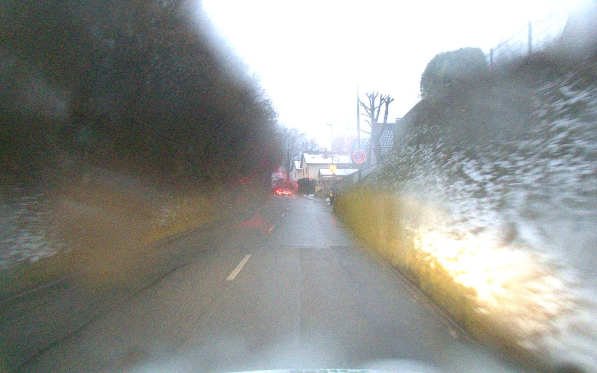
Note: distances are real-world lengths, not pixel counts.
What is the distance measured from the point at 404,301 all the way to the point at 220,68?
1152 centimetres

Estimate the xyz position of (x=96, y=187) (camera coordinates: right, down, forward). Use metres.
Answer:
(-5.62, 0.11, 13.67)

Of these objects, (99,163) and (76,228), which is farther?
(99,163)

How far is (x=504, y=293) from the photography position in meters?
5.26

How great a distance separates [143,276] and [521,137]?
6.85 meters

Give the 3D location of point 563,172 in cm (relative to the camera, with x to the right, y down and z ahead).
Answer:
(325, -13, 627)

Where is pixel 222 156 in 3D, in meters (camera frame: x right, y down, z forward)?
(-5.02, -1.57, 30.99)

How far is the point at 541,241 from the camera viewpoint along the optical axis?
18.1ft

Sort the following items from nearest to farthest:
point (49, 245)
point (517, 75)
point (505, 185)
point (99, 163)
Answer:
point (505, 185), point (49, 245), point (517, 75), point (99, 163)

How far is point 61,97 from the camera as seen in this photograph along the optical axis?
1453 cm

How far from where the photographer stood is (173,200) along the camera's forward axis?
19021mm

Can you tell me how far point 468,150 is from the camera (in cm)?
1002

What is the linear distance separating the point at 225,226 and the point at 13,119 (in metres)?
11.2

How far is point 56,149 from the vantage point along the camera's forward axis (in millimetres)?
12813

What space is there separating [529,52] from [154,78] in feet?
35.9

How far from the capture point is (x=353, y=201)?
2098 cm

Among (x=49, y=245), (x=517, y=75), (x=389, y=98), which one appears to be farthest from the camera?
(x=389, y=98)

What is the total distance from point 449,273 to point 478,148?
12.7ft

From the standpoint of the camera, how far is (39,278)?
27.0 feet

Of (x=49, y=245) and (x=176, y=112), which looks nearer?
(x=49, y=245)

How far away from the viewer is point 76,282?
881 cm

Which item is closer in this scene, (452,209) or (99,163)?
(452,209)

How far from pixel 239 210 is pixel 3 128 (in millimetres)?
22628
